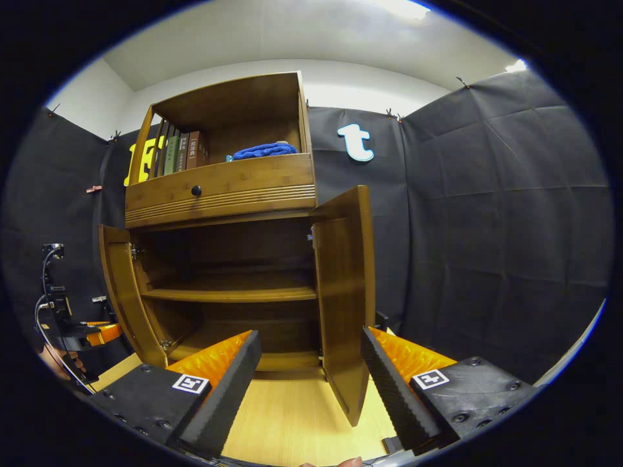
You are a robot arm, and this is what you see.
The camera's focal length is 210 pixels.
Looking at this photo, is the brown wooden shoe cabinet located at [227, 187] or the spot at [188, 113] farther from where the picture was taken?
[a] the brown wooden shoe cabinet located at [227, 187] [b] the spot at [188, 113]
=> b
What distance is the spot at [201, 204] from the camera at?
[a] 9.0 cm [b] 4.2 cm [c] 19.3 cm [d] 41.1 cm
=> d
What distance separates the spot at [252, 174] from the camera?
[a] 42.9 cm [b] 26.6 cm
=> a
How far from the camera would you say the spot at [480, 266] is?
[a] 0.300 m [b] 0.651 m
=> b
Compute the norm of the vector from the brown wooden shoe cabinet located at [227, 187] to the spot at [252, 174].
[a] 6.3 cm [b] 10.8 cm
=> a
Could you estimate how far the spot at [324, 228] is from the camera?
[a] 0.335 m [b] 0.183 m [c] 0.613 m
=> a
